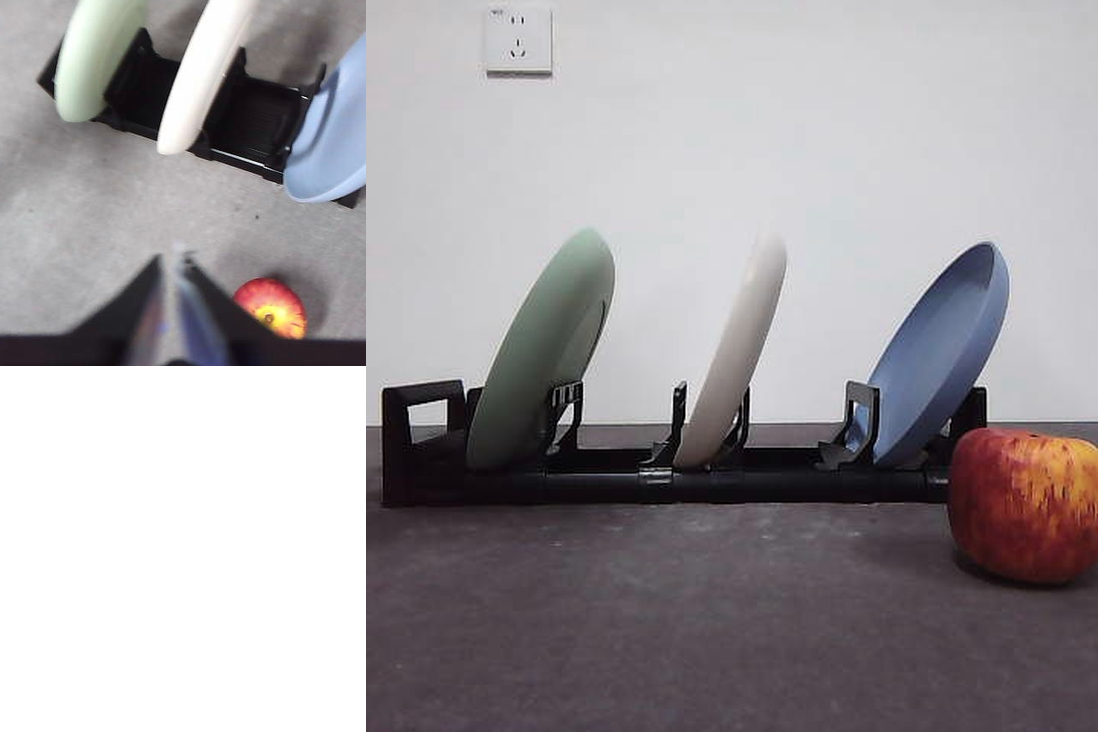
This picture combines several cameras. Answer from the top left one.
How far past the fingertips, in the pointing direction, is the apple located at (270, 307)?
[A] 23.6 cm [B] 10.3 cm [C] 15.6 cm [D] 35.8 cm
[C] 15.6 cm
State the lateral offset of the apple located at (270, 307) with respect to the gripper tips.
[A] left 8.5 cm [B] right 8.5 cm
[B] right 8.5 cm
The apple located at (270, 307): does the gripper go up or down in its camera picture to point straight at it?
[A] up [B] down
[B] down
